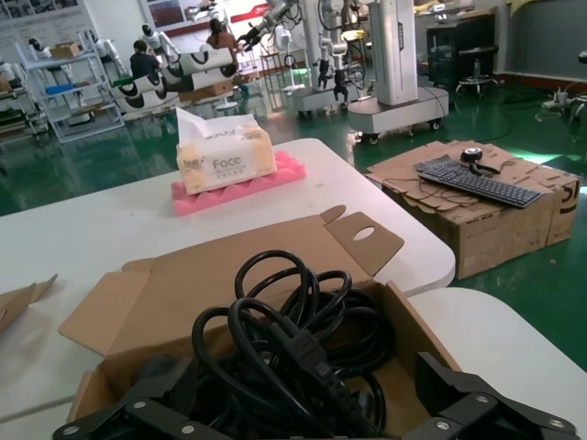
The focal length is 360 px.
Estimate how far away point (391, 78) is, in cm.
244.8
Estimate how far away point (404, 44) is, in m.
2.386
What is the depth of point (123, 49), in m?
6.384
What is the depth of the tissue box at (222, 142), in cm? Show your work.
Physical span: about 15.0 cm
Endpoints: (177, 153), (266, 132)
Span in the image = sqrt((266 - 177)^2 + (153 - 132)^2) = 91 px
Depth = focal length * physical span / span in the image = 360 * 15.0 / 91 = 59.3 cm
